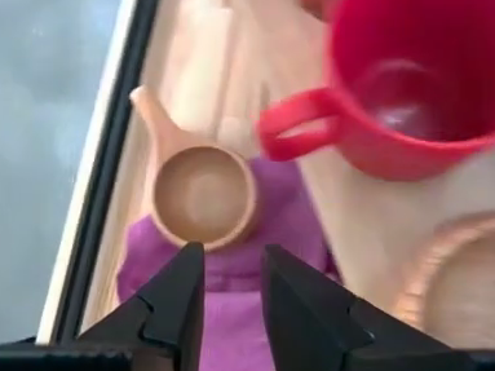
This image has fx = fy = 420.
Lateral shift needed to align the end effector with the small tan handled cup at pixel [200, 194]?
Left 1.1cm.
Along the gripper's forward direction, how far do the fingertips have left to the small tan handled cup at pixel [200, 194]?
A. 16.7cm
B. 26.6cm
B
